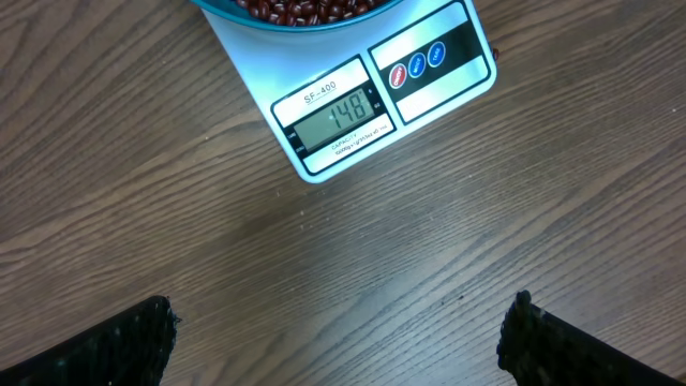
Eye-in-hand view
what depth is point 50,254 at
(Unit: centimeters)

about 26.3 cm

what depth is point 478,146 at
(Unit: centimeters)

about 25.8 cm

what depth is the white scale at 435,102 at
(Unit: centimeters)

about 23.7 cm

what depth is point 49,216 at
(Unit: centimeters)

about 25.8 cm

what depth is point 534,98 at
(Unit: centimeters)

about 25.3 cm

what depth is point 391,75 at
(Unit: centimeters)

about 23.0 cm

